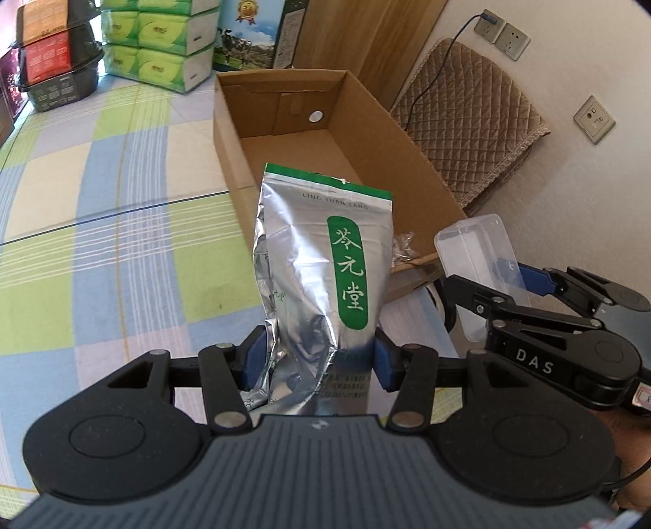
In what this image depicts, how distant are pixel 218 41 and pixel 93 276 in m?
0.51

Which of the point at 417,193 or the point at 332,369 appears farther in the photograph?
the point at 417,193

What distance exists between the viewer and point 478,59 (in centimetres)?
58.8

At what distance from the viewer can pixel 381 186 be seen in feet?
1.43

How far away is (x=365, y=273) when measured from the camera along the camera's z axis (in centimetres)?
14.2

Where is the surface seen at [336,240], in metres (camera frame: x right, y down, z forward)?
(0.008, -0.009, 0.145)

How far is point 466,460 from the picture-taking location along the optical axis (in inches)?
1.74

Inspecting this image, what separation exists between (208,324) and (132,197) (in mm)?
217

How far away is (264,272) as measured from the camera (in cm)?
14.1

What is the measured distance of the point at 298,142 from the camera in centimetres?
48.7

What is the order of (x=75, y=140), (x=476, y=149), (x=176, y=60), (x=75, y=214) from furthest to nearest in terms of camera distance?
(x=476, y=149), (x=176, y=60), (x=75, y=140), (x=75, y=214)

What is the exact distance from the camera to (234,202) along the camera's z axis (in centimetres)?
38.1

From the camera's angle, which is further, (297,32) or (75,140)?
(297,32)

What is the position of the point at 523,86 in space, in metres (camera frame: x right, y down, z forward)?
(0.514, -0.435, 0.544)

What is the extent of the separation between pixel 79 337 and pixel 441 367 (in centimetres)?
36.1

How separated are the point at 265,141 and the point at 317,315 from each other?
417mm

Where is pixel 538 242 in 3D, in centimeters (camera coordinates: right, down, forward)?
(57.2, -4.4, 64.1)

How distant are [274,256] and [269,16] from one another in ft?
1.75

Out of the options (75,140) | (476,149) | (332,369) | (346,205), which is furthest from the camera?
(476,149)

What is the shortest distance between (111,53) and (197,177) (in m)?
0.42

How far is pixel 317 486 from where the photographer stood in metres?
0.04

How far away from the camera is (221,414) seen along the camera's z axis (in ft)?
0.20

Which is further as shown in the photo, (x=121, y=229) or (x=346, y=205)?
(x=121, y=229)
